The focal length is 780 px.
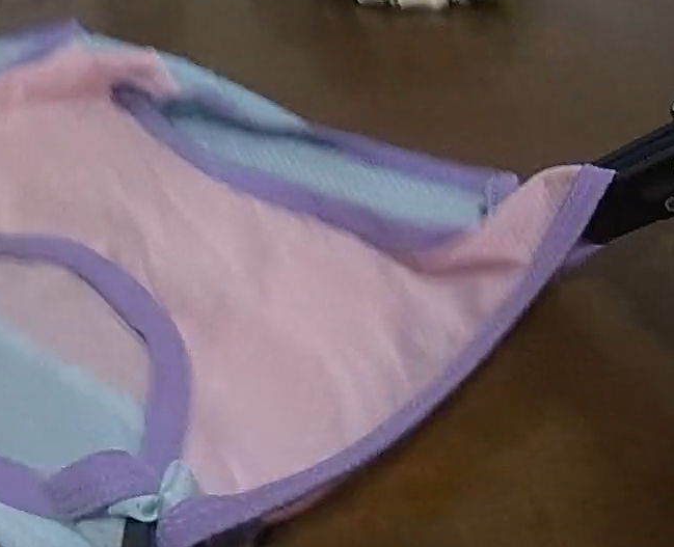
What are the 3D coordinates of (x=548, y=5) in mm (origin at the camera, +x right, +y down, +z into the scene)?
(166, -201, 549)

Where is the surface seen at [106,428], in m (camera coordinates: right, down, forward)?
(-0.062, 0.042, 0.201)

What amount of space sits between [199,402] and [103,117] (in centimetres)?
17.7

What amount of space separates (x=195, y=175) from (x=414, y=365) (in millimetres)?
129

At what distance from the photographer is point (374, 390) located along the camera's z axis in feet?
0.71

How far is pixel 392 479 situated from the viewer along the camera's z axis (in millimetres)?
195

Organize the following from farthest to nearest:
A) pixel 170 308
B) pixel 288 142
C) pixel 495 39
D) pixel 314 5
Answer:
pixel 314 5, pixel 495 39, pixel 288 142, pixel 170 308

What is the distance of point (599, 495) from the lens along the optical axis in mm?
191

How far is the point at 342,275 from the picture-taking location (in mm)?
255

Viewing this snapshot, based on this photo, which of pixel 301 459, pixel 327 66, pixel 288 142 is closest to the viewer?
pixel 301 459

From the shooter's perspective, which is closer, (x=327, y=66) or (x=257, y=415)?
(x=257, y=415)

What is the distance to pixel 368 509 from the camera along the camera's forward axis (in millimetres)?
187

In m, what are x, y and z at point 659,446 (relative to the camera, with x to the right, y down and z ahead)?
(0.094, 0.046, 0.205)

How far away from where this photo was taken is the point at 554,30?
1.634 ft

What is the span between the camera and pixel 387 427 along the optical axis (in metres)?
0.20

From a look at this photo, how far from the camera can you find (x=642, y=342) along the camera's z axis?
0.789 feet

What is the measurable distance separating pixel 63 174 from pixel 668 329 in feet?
0.78

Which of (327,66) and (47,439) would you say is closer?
(47,439)

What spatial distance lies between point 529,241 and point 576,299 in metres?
0.04

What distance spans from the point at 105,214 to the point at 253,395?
0.11 metres

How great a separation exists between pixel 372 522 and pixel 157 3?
0.47 meters

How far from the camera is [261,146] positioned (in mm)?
327

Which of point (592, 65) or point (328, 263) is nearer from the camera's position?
point (328, 263)
